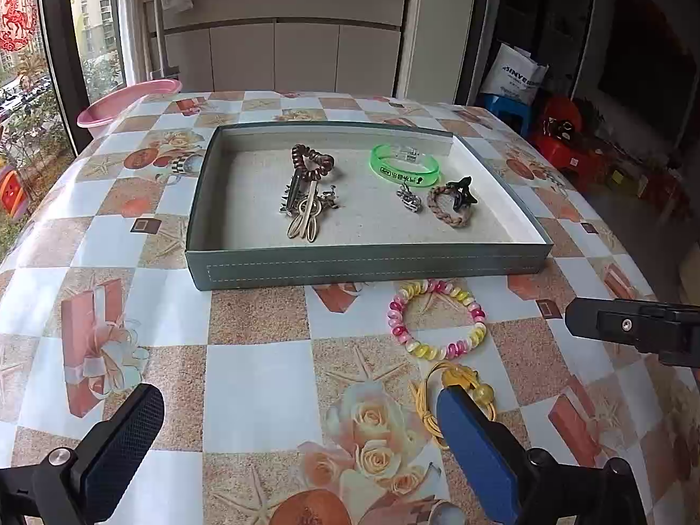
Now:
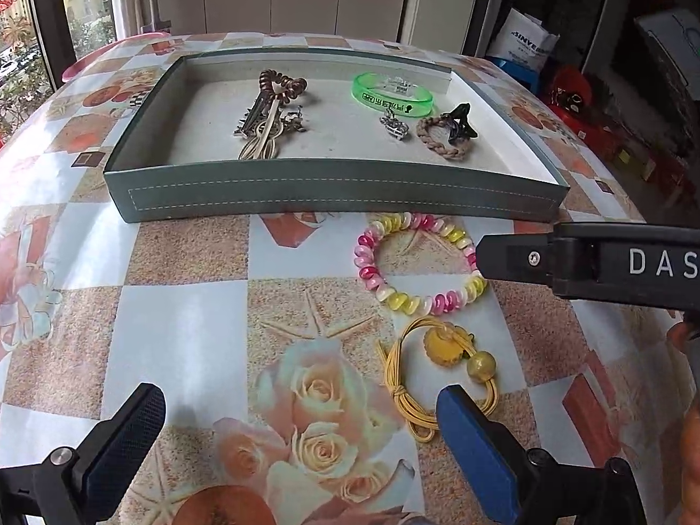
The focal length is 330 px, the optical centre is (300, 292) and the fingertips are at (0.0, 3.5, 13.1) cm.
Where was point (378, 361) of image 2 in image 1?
[410, 395]
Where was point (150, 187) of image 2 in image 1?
[226, 265]
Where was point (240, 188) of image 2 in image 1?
[298, 267]
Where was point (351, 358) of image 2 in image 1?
[391, 393]
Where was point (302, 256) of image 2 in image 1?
[349, 319]
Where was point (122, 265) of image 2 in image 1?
[203, 328]
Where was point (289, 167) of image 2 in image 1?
[335, 251]
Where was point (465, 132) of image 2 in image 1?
[467, 199]
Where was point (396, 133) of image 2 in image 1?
[411, 206]
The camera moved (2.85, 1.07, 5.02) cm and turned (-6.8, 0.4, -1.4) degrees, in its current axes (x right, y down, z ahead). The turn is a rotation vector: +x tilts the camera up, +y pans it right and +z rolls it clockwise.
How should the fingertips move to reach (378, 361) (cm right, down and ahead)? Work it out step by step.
Same point in image 1: (410, 395)
Lens distortion: too large to triangulate
Estimated depth ≈ 13.2 cm
Right of the camera ≈ 3.2 cm
Down from the camera ≈ 2.9 cm
From the fingertips = (right, down, depth) − fingertips = (3.2, 2.9, 13.2) − (0.0, 3.5, 13.1) = (3.2, -0.6, 0.1) cm
Would closing now pinch that exact spot? maybe
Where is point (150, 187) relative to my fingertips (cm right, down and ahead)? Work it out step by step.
Same point in image 1: (226, 265)
Lens distortion: too large to triangulate
Estimated depth ≈ 14.7 cm
Right of the camera ≈ -7.5 cm
Down from the camera ≈ -5.2 cm
From the fingertips = (right, down, depth) − fingertips = (-7.5, -5.2, 14.7) − (0.0, 3.5, 13.1) = (-7.5, -8.7, 1.6) cm
Would closing now pinch that exact spot? no
